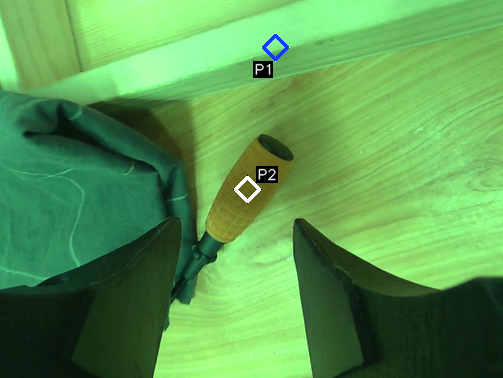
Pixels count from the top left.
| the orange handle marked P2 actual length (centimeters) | 7 |
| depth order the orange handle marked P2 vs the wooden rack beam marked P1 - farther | orange handle |
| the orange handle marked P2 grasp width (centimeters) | 3 |
